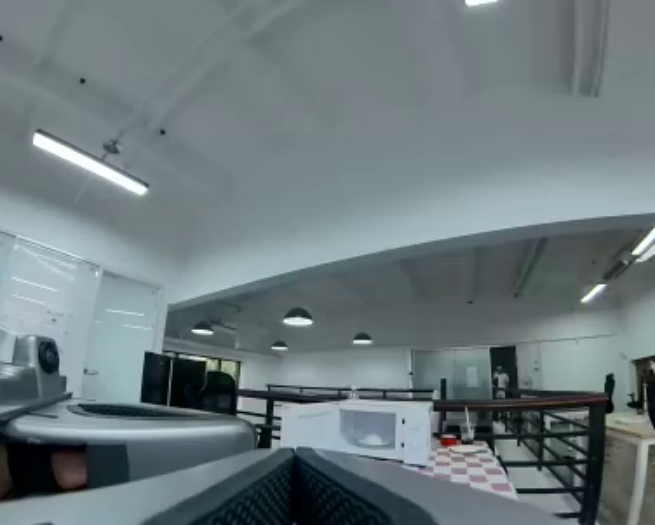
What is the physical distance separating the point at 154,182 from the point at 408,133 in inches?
126.94

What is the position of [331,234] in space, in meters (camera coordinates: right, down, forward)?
(0.042, -0.262, 2.506)

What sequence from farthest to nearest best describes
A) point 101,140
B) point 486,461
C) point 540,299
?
point 540,299
point 101,140
point 486,461

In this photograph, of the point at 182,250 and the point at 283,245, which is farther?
the point at 182,250

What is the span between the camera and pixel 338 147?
2942 mm

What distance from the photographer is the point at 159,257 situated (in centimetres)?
352.8

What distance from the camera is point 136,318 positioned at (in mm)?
3046

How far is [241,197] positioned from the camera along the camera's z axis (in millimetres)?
3570

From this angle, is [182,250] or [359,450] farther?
[182,250]

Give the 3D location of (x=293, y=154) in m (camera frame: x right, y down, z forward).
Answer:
(-0.403, -1.362, 3.295)

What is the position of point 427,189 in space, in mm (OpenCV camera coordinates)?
(835, -629, 2211)

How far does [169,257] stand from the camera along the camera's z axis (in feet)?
12.022

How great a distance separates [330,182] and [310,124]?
2.490 feet

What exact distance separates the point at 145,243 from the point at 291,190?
228.3 cm

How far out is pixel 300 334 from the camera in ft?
22.009

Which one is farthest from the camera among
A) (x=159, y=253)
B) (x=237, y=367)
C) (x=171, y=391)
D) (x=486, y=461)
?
(x=237, y=367)

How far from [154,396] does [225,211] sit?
2.747 m

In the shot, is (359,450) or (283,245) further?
(283,245)

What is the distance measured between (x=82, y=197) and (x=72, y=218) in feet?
1.073

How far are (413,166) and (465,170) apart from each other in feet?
1.499

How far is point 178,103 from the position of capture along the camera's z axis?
248.1cm

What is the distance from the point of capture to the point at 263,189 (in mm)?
3366

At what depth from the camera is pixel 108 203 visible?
301.3 centimetres
